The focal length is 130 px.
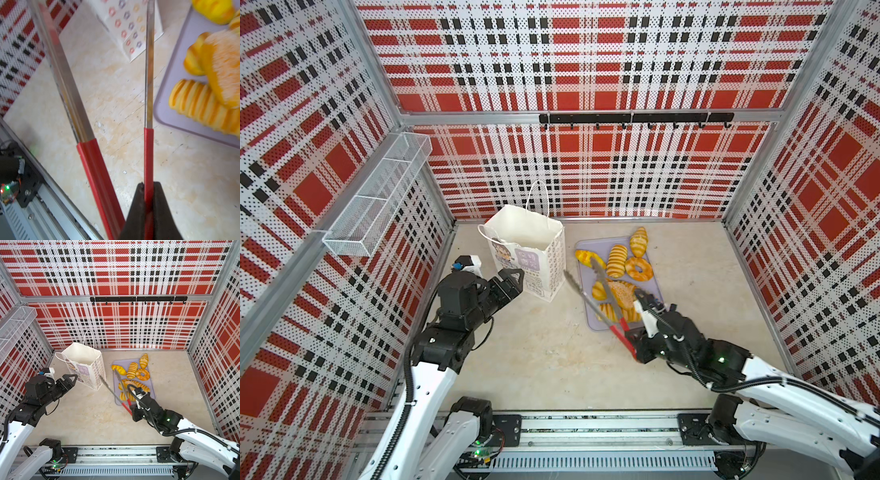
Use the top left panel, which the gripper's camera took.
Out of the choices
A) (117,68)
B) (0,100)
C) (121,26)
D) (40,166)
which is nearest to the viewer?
(121,26)

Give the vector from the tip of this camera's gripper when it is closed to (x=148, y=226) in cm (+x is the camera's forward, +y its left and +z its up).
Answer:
(-3.0, 0.6, 0.1)

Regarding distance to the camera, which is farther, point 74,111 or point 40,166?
point 40,166

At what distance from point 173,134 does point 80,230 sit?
0.245 metres

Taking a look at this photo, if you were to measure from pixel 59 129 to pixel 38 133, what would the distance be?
0.281 ft

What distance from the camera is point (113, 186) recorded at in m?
0.271

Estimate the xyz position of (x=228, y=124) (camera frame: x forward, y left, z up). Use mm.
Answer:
(164, -153, -6)

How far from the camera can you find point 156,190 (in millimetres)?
74

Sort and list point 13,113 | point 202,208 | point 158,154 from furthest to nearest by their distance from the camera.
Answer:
1. point 13,113
2. point 158,154
3. point 202,208

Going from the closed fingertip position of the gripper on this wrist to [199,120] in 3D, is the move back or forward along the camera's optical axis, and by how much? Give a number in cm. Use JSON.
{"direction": "forward", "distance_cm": 10.0}

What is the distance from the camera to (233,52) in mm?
132

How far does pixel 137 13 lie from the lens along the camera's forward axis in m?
0.271

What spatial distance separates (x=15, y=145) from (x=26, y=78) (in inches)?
12.04

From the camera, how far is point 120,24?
0.278m

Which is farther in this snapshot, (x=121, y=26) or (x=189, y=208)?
(x=121, y=26)

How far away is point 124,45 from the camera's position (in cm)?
31.5

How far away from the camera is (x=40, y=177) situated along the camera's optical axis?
0.376 m

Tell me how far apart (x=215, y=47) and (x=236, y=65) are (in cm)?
3.7

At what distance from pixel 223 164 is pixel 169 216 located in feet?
0.601

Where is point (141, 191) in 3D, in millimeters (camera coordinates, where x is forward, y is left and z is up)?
(84, -14, -42)

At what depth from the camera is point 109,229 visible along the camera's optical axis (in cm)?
8.1

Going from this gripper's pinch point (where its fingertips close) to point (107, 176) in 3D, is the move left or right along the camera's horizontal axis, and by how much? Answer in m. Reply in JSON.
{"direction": "left", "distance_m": 0.026}

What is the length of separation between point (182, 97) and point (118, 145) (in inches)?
6.35

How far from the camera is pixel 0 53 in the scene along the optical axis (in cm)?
57.8

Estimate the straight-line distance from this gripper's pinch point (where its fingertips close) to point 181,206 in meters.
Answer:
0.151

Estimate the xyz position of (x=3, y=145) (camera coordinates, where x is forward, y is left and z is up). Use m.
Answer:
(0.525, 0.361, -0.077)
